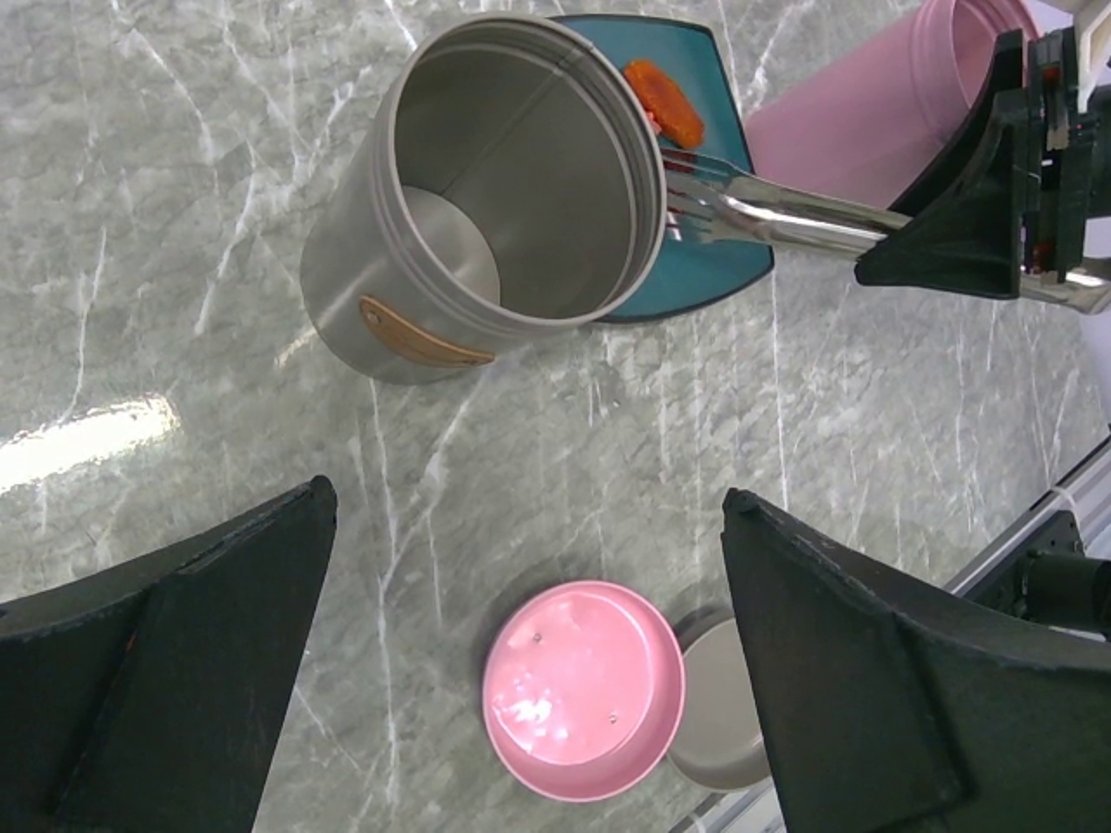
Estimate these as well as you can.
3D dist the round pink plastic tub located at (584,684) to the grey container located at (492,217): 10.2 inches
the round pink plastic tub located at (584,684) grasp width: 4.4 inches
